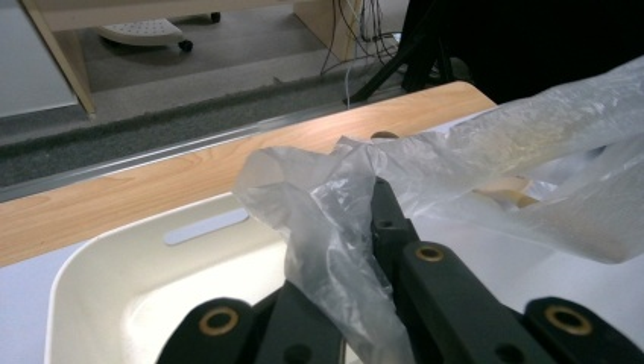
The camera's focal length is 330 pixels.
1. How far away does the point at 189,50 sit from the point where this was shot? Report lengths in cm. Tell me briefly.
157.5 centimeters from the camera.
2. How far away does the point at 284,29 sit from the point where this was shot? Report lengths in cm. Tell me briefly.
182.0 centimeters from the camera.
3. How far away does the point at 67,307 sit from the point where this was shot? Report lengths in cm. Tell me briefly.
20.4 centimeters from the camera.
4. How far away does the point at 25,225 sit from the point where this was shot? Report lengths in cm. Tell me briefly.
34.0 centimeters from the camera.
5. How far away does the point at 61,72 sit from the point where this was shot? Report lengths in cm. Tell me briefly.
111.2 centimeters from the camera.
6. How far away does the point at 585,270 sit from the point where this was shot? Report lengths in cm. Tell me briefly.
36.2 centimeters from the camera.
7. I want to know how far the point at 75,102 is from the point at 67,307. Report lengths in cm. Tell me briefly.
Straight line: 129.0 centimeters.
